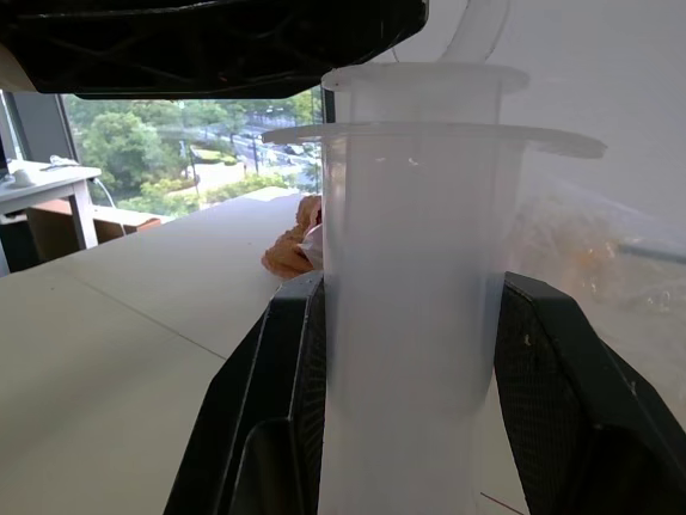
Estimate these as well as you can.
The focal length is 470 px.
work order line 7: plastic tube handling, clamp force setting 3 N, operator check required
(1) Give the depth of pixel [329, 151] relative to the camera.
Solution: 86 millimetres
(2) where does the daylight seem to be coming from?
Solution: it comes in through the window in the background on the left.
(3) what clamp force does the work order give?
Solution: the work order gives a clamp force of 3 N.
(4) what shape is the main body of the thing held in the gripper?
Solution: a cylinder, like a tube
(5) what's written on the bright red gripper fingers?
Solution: the fingers are black, not red, and no writing shows on them
